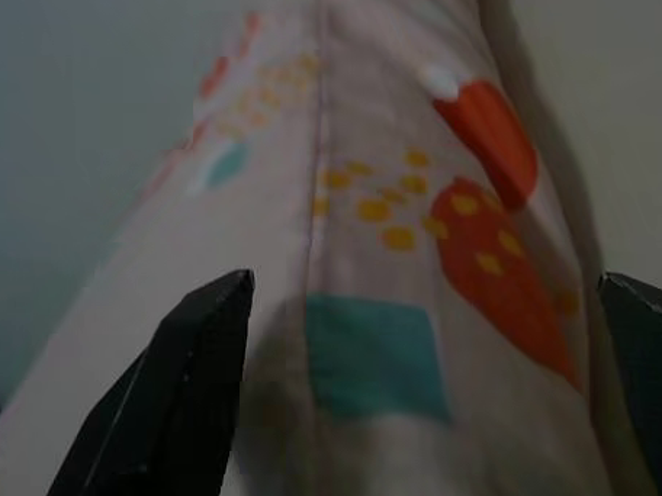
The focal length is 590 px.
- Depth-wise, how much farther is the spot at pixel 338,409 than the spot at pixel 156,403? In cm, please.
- 2.5 cm
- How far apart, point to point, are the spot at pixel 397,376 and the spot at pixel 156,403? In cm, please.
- 5.1 cm
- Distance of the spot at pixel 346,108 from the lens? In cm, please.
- 22.5 cm
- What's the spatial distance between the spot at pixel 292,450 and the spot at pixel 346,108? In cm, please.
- 15.4 cm
